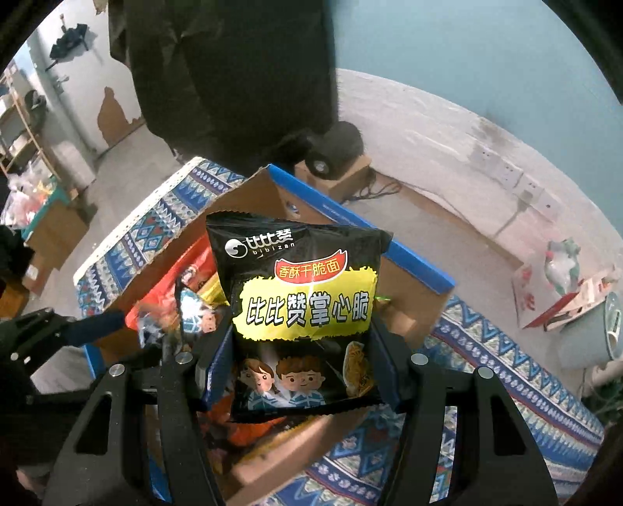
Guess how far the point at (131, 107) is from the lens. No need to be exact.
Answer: 151 centimeters
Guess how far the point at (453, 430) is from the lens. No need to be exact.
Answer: 18 centimeters
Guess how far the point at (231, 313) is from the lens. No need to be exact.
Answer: 10 centimeters
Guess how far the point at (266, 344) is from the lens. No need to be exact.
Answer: 9 centimeters
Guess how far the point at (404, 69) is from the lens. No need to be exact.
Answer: 49 centimeters
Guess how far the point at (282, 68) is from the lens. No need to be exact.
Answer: 51 centimeters
